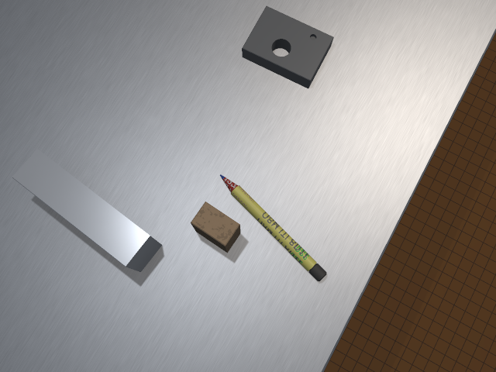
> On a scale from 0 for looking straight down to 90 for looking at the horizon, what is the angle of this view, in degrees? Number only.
13
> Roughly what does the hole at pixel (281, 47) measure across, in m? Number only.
0.02
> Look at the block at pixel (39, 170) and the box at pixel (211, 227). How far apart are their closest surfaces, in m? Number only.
0.03
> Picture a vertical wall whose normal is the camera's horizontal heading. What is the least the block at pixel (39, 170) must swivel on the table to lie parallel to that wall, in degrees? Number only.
37
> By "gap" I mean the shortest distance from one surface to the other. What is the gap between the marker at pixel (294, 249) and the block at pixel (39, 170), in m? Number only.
0.08
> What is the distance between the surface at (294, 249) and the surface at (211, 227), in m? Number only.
0.08
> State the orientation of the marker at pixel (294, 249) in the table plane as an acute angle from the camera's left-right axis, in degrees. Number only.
46
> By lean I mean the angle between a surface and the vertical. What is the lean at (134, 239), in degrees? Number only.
90
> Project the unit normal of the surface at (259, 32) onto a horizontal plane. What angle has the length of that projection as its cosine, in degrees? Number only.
90
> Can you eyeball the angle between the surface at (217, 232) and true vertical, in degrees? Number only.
90
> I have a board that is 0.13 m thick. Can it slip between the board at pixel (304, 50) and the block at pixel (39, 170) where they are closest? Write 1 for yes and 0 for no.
1
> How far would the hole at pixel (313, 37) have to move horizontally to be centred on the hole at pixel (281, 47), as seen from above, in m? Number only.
0.03
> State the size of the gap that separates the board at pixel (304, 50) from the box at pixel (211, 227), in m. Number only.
0.15
